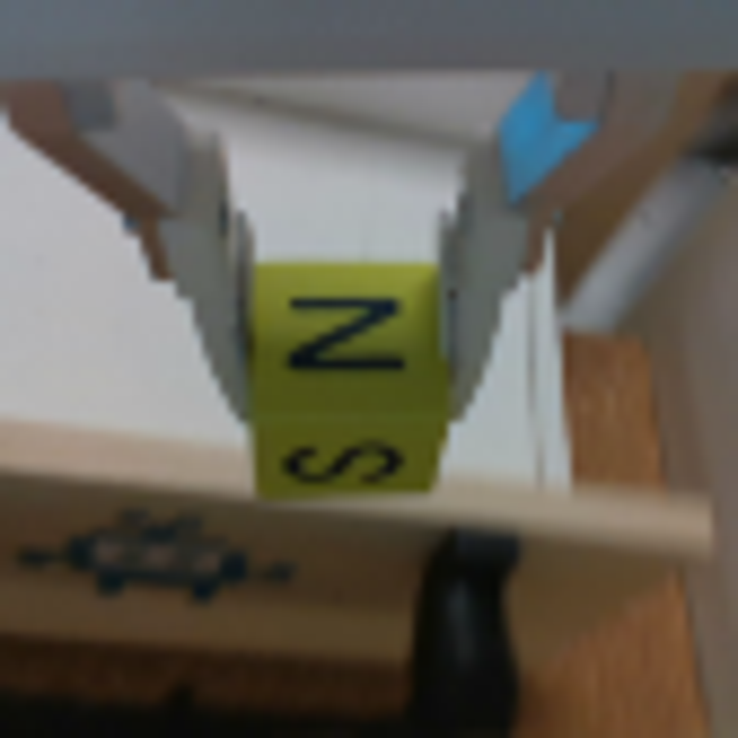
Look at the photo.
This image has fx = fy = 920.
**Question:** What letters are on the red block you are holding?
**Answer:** The block is yellow-green rather than red, and the letters that show on it look like N and S.

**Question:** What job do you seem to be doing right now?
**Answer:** Moving a lettered block

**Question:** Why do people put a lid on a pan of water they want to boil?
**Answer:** A lid traps heat and steam, so the water boils sooner.

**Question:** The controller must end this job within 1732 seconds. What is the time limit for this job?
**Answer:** 1732 seconds

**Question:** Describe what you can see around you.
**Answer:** My two gripper fingers are holding a yellow-green block marked with dark letters. Below it is a pale wooden edge with a dark printed design and a black, handle-like object, and behind it is a white surface. Brown wood shows at the right and along the bottom.

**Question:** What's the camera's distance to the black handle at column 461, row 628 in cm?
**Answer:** 27.6 cm

